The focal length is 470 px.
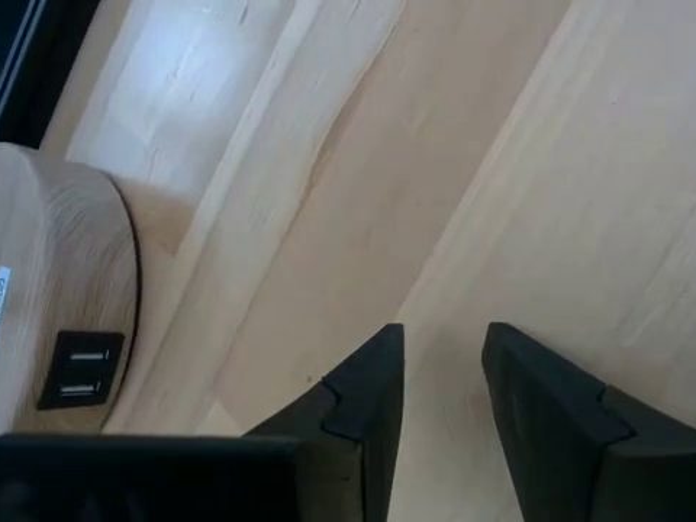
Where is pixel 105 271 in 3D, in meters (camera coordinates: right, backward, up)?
(-0.091, -0.185, -0.004)

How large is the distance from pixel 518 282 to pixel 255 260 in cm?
8.6

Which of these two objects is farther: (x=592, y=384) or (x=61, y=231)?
(x=61, y=231)

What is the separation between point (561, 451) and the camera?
0.214 ft

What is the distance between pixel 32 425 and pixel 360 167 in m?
0.154

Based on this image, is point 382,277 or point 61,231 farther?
point 61,231

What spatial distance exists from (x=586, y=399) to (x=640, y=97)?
0.231ft

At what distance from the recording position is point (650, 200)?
0.093 m

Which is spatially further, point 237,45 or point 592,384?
point 237,45

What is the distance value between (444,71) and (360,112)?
1.09 inches

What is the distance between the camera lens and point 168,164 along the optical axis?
0.191 meters

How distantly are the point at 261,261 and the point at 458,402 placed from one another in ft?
0.255

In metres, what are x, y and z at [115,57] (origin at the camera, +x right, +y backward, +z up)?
(-0.107, -0.227, 0.094)

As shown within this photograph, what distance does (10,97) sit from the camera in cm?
26.1

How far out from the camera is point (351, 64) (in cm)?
14.5

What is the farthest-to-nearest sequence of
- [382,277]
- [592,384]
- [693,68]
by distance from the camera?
[382,277], [693,68], [592,384]

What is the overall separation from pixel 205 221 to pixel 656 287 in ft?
0.467

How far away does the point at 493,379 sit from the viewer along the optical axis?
0.320ft

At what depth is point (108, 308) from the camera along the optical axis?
7.30 inches

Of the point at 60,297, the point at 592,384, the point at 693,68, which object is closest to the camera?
the point at 592,384

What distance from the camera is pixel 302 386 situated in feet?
0.453

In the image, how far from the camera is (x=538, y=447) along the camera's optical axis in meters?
0.074

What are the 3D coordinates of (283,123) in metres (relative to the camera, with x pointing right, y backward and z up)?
(-0.021, -0.158, 0.045)
